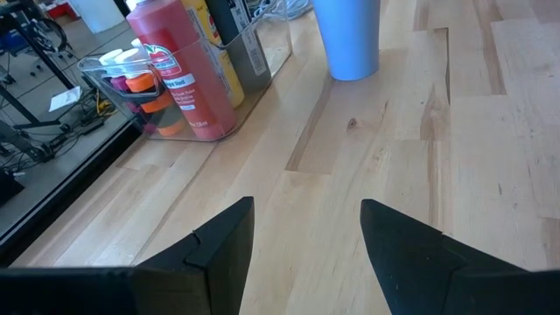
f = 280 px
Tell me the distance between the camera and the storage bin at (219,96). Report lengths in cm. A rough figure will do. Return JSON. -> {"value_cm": 29}
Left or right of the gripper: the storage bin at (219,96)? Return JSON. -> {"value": "left"}
